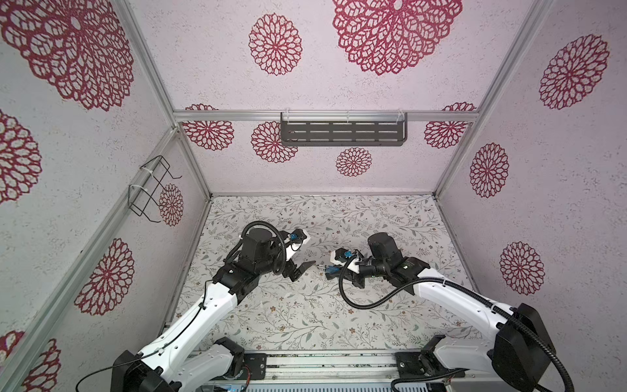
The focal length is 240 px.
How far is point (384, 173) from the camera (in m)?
1.200
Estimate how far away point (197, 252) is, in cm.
102.0
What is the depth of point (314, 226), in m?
1.117
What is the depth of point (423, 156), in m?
1.125
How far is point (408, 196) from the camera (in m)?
1.239
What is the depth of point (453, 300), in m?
0.500
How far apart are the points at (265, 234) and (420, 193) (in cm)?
96.9
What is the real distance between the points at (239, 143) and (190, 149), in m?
0.216
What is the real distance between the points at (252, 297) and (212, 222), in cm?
42.1
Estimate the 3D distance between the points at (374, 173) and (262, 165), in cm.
54.4
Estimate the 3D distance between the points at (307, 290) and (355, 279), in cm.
29.9
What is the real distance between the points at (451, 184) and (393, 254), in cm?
77.6
